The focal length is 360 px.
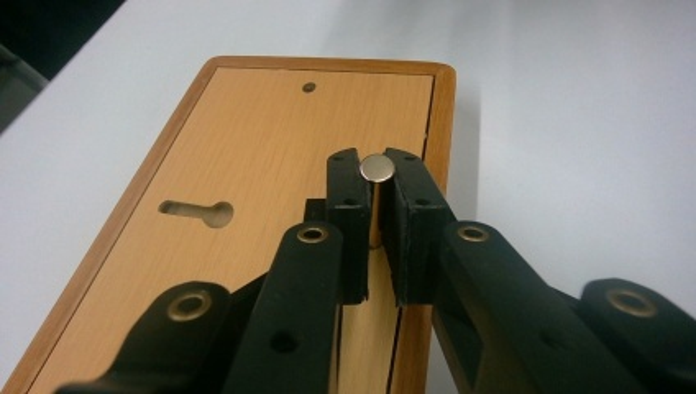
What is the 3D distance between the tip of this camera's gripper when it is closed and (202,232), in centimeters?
6.0

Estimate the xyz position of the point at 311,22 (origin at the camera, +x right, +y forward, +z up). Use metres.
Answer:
(-0.027, 0.260, 0.128)

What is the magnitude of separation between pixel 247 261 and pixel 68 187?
21.6 centimetres

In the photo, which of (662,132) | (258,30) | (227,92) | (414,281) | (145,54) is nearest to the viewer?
(414,281)

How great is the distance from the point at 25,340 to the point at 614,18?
1.086ft

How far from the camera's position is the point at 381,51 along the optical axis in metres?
0.212

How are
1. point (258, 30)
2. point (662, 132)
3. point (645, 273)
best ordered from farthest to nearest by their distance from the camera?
1. point (258, 30)
2. point (662, 132)
3. point (645, 273)

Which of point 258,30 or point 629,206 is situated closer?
point 629,206

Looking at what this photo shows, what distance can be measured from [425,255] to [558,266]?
0.062 meters

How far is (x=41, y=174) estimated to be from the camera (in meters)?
0.275

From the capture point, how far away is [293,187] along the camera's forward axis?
5.09 inches

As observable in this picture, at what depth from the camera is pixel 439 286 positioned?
8.3 centimetres

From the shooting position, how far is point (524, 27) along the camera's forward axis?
18.3 centimetres

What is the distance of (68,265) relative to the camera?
204mm

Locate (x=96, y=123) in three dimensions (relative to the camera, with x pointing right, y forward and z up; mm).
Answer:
(-207, 291, 60)

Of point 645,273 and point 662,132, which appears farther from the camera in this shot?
point 662,132

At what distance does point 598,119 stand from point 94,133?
33.4 centimetres

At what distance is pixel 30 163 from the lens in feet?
0.961

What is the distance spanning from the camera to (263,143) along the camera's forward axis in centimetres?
14.4

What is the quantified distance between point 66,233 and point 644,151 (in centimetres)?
30.1

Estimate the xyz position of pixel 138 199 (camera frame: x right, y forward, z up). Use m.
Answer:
(-0.085, 0.143, -0.001)

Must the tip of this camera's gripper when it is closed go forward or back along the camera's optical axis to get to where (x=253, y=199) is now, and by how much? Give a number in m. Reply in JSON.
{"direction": "forward", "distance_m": 0.021}

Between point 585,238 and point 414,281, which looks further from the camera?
point 585,238

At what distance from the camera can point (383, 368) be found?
9.9 cm

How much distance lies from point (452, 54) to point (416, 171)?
12.2 centimetres

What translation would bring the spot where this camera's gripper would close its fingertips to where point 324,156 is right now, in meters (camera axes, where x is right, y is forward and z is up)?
(-0.014, 0.028, 0.011)

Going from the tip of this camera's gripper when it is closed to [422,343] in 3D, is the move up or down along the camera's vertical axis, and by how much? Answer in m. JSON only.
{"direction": "down", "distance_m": 0.045}
